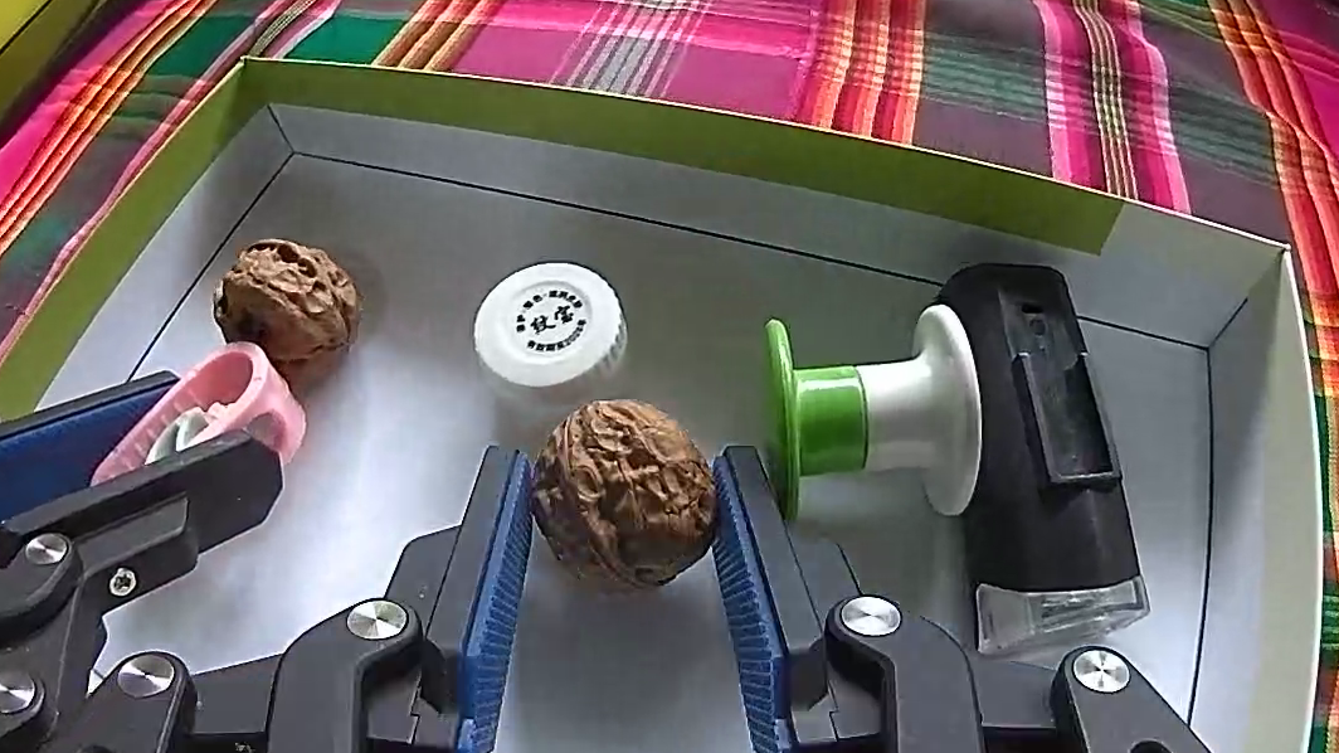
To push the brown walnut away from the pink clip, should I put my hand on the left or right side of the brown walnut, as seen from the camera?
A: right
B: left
B
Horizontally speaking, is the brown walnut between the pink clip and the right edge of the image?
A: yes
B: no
A
